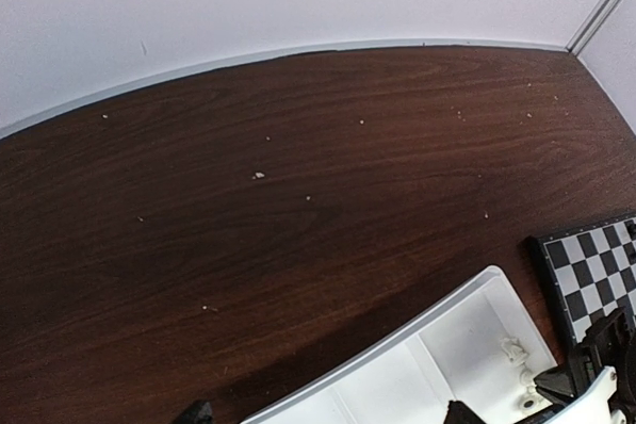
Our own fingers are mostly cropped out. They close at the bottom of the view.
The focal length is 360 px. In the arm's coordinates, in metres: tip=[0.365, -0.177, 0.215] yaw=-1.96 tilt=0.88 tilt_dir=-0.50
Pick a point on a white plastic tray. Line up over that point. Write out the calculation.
White plastic tray: pixel (364, 423)
Going straight down, the gripper lands at: (297, 406)
Offset right in the image ≈ 0.059 m
Offset up in the image ≈ -0.015 m
Image right, in the arm's axes = (cos(yaw), sin(yaw)) = (cos(-1.96), sin(-1.96)) = (-0.379, -0.925)
Image up, in the arm's axes = (-sin(yaw), cos(yaw)) = (0.925, -0.379)
Move = offset right · image right + offset up · image up = 0.059 · (-0.379, -0.925) + (-0.015) · (0.925, -0.379) = (-0.036, -0.049) m
Goal = tip + move = (0.365, -0.177) + (-0.036, -0.049) = (0.329, -0.226) m
Length of the move = √((-0.036)² + (-0.049)²) = 0.061 m
Lined up already (within 0.02 m)? 0.061 ≥ 0.02, so no
